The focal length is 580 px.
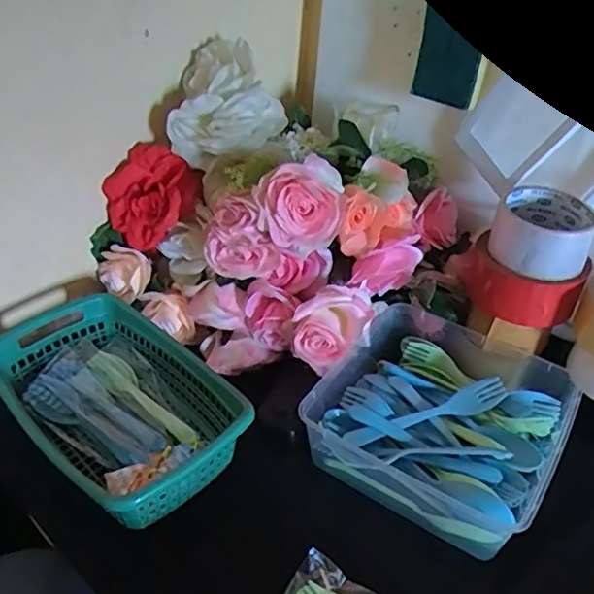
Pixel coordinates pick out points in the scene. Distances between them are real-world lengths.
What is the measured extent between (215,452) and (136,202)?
0.29m

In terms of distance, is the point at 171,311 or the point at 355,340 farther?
the point at 171,311

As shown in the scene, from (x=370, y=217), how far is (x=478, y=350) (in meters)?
0.18

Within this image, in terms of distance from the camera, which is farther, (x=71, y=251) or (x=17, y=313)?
(x=71, y=251)

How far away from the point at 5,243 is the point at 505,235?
20.34 inches

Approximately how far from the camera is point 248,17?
0.71 metres

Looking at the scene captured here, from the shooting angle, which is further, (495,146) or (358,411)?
(495,146)

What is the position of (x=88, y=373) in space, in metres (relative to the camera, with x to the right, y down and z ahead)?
(-0.206, 0.075, 0.578)

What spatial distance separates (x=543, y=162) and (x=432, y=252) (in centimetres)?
14.1

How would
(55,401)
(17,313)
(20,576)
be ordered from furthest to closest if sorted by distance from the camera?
1. (17,313)
2. (55,401)
3. (20,576)

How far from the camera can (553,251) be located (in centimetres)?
51.6

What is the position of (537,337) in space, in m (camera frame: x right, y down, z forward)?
(0.239, 0.040, 0.581)

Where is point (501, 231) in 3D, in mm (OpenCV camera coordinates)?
(191, -61, 545)

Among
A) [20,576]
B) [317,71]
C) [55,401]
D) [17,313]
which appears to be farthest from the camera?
[317,71]

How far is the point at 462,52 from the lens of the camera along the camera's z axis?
592mm

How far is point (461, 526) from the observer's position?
46.5cm

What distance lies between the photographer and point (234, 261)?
0.57 metres

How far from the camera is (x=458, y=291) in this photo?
23.94 inches

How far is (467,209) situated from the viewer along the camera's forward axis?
67.3 cm

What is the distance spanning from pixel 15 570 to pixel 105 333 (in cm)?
23.4

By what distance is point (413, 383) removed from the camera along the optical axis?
56.7 centimetres

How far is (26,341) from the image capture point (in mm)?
578

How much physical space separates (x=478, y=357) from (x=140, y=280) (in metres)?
0.37
